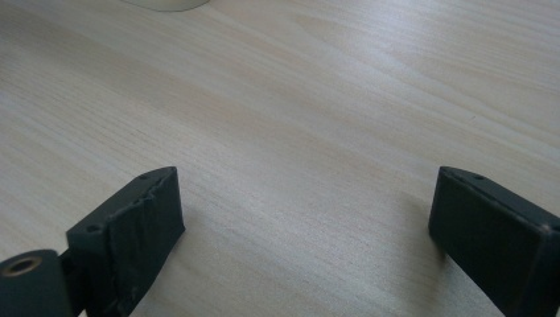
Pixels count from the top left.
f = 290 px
<question>What's the distance from my viewpoint to pixel 68,116?</question>
<answer>12.5 cm.</answer>
<question>From where this photo was taken, how far away is the bare table at pixel 317,105?</question>
<answer>12.9 cm.</answer>
<question>I'd like the distance from the camera to pixel 160,102.</question>
<answer>12.9 cm.</answer>
<question>How far away does pixel 309,90 sit from the point where this was shot?</question>
<answer>13.3 cm.</answer>
<question>How far from the camera would you say pixel 177,13 is?</question>
<answer>15.7 cm.</answer>
<question>How much distance separates the camera from pixel 64,134?</question>
<answer>12.1 cm.</answer>
<question>how far between pixel 540,118 and the bare table at pixel 317,105</question>
<answer>10.0 cm.</answer>
<question>What's the distance between pixel 64,134 and pixel 177,13?</question>
<answer>8.6 cm.</answer>
